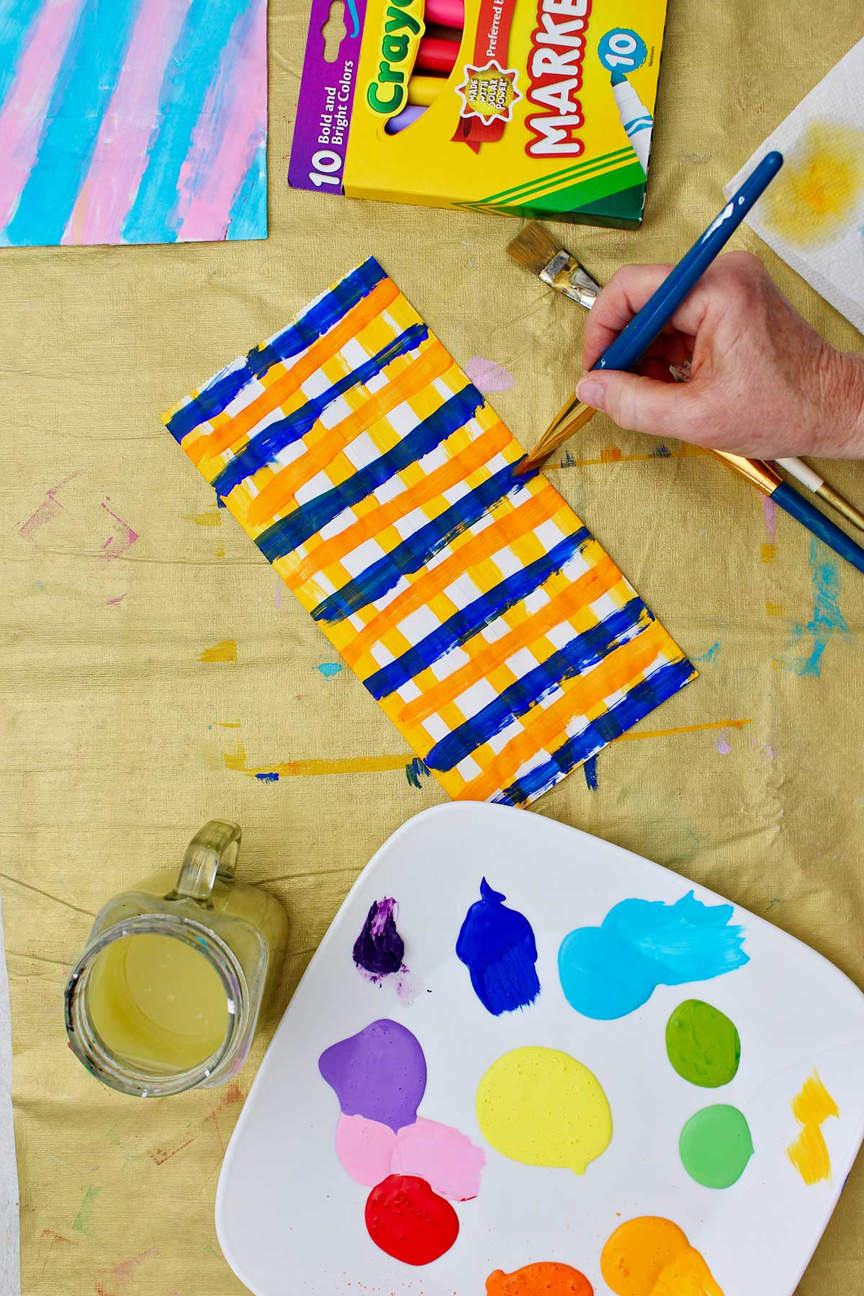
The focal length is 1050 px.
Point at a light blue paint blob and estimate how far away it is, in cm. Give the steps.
Position in the image: (646, 954)
Opposite edges: (561, 981), (742, 928)
Apparent size = sqrt((742 - 561)^2 + (981 - 928)^2) = 189 px
Actual size: about 8.2 cm
Depth = focal length * actual size / apparent size = 1050 * 8.2 / 189 = 45.6 cm
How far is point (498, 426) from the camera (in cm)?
47.4
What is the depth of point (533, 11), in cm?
46.1
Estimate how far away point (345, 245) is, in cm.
47.6
